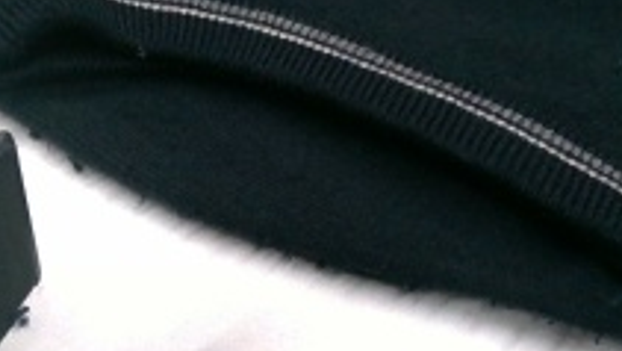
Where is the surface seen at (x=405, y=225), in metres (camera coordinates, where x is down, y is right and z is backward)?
(0.011, 0.021, -0.140)

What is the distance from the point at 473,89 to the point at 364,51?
1.09 inches

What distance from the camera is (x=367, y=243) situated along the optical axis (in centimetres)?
13.6

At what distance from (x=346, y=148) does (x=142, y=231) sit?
0.163 ft

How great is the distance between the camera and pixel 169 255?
131mm

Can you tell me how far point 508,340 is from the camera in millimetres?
129

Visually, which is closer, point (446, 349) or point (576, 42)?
point (446, 349)

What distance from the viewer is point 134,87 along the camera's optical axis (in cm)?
15.3

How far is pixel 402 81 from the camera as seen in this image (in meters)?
0.149

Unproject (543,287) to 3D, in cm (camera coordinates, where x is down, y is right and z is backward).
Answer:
(2.4, 4.9, -13.4)

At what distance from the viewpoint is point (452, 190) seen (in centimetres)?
14.7

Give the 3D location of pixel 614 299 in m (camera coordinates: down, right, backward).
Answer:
(0.026, 0.064, -0.132)

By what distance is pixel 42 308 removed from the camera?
0.120m

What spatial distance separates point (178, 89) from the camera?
154mm

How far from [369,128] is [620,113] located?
0.060 m

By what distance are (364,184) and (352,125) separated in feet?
0.056

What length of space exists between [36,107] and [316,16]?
71 mm

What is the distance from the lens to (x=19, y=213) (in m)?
0.081
